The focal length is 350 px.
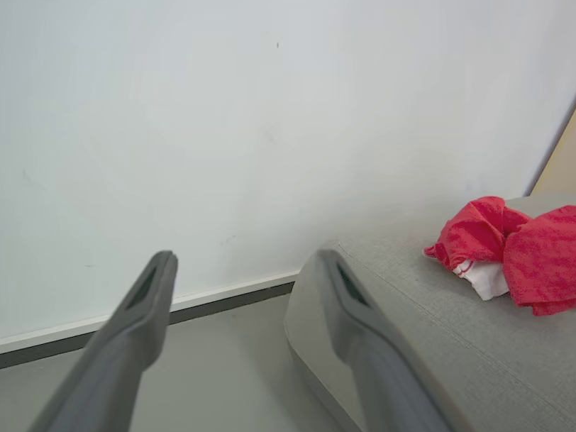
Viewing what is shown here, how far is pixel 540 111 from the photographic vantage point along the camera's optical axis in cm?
132.9

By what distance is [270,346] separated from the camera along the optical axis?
777 millimetres

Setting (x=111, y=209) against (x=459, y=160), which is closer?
(x=111, y=209)

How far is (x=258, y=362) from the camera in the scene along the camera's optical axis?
72.7cm

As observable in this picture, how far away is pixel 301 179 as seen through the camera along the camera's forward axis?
31.58 inches

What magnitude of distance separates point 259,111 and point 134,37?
0.251 m

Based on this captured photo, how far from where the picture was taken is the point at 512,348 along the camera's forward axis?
42.0 cm

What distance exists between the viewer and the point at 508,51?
1.034 m

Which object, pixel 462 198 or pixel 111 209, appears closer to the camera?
pixel 111 209

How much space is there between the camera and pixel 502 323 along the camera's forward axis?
44.6 centimetres

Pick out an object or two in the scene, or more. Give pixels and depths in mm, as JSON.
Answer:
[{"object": "seat", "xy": [494, 360], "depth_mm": 414}]

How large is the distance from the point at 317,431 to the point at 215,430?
18.7 cm

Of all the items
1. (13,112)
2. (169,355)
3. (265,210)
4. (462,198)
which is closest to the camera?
(13,112)

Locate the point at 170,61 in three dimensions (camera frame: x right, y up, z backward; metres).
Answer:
(-0.181, 0.241, -0.526)

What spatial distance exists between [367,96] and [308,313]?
0.498m

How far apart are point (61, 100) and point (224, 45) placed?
0.883 ft

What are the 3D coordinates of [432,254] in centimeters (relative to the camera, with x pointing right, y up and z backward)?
(20.5, -5.6, -52.2)

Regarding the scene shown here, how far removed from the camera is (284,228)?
0.843 meters
